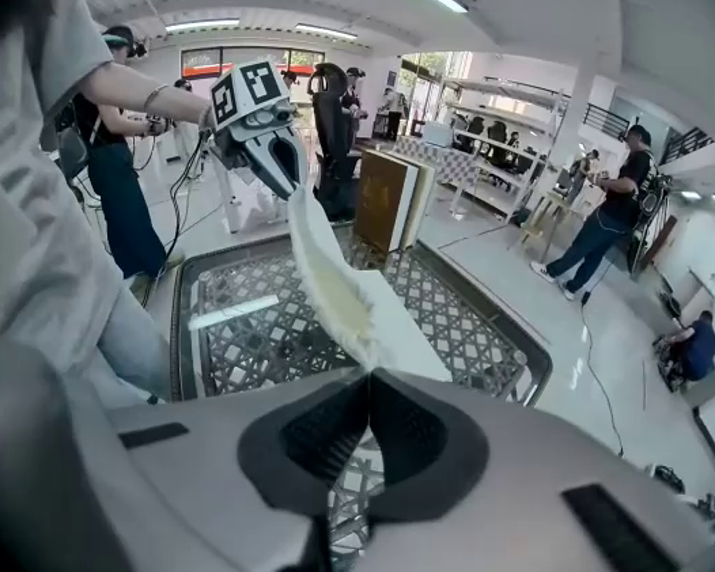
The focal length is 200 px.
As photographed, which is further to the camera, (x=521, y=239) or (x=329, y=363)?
(x=521, y=239)

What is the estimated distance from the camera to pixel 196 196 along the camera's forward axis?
2.114 m

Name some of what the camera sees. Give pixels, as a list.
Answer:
- bag (351, 298)

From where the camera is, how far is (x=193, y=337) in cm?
30.8

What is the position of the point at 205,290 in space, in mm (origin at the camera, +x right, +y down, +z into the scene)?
(-315, 13, 377)

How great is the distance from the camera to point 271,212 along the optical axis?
6.271 ft

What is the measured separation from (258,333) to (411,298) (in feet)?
1.018

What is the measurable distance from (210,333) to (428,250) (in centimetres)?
54.5

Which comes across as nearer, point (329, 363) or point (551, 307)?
point (329, 363)

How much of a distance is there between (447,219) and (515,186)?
207.4 centimetres

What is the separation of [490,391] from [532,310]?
1.583 metres

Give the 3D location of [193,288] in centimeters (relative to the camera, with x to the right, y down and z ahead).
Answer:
(-34.5, 1.1, 37.3)

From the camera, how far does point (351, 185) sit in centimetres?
109.0

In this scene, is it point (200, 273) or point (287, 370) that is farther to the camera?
point (200, 273)

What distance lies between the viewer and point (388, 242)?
0.492 metres

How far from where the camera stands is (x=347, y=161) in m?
0.962

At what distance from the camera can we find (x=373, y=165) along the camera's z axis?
16.59 inches

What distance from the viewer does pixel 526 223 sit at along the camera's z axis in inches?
71.36
